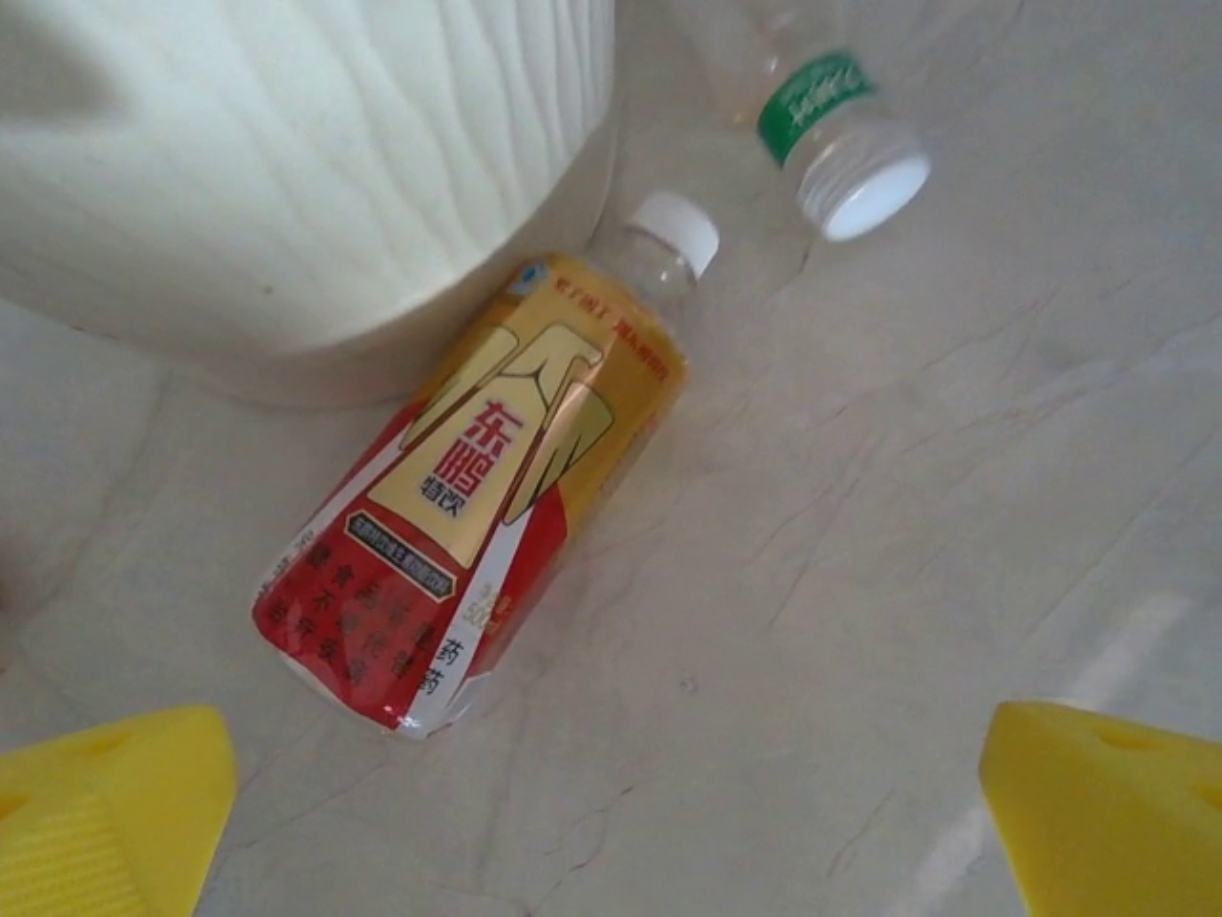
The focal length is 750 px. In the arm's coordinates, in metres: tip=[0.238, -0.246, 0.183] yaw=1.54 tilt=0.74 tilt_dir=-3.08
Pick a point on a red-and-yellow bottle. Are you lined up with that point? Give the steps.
Red-and-yellow bottle: at (478, 516)
Going straight down, the gripper lands at: (643, 704)
Gap right in the picture ≈ -0.042 m
Gap up in the picture ≈ 0.050 m
Picture right, in the arm's axes = (cos(yaw), sin(yaw)) = (cos(1.54), sin(1.54)) = (0.031, 1.000)
Picture up, in the arm's axes = (-sin(yaw), cos(yaw)) = (-1.000, 0.031)
Move = gap right × picture right + gap up × picture up = -0.042 × (0.031, 1.000) + 0.050 × (-1.000, 0.031) = (-0.051, -0.040) m
Target = tip + move = (0.238, -0.246) + (-0.051, -0.040) = (0.187, -0.286) m
Length of the move = √((-0.051)² + (-0.040)²) = 0.065 m
Lined up (within 0.02 m)? 0.065 ≥ 0.02, so no
